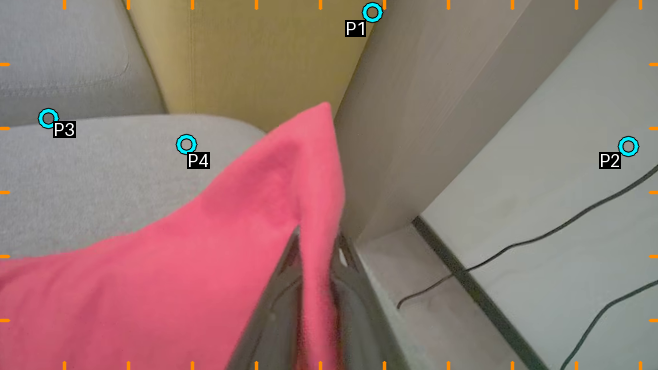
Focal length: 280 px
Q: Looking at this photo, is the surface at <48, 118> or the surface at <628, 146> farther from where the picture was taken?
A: the surface at <628, 146>
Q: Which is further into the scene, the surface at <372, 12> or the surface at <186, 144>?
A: the surface at <372, 12>
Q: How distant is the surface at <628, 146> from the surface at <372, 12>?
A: 48.2 cm
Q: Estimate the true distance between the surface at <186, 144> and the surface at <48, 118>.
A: 20.2 cm
